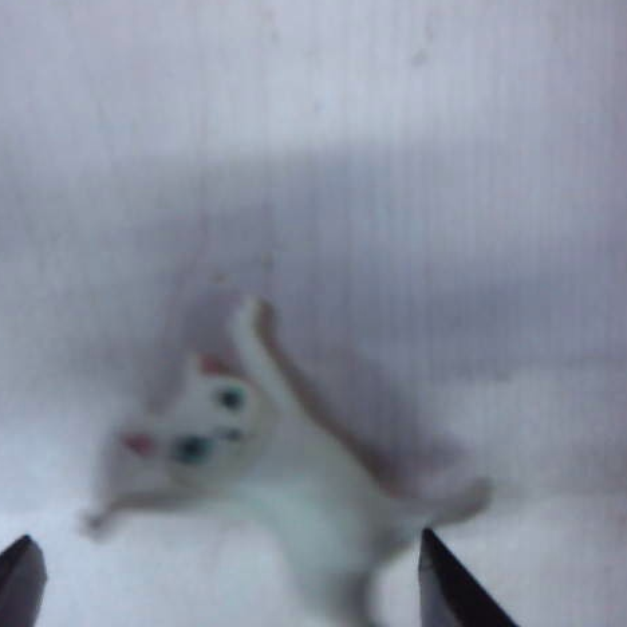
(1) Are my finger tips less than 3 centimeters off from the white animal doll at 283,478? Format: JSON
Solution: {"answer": true}
